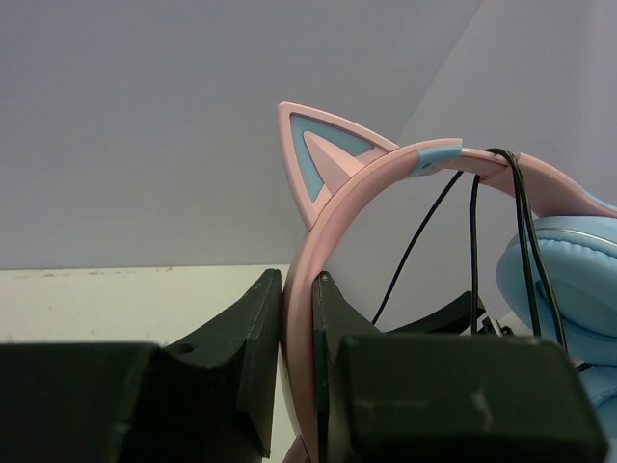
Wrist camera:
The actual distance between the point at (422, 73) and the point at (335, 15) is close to 31 cm.
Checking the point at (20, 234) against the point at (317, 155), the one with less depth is the point at (317, 155).
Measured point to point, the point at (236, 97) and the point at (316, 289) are 64 cm apart.
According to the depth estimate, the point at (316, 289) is 12 cm from the camera.
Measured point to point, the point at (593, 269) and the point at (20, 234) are 77 cm apart.
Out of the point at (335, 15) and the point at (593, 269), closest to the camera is the point at (593, 269).
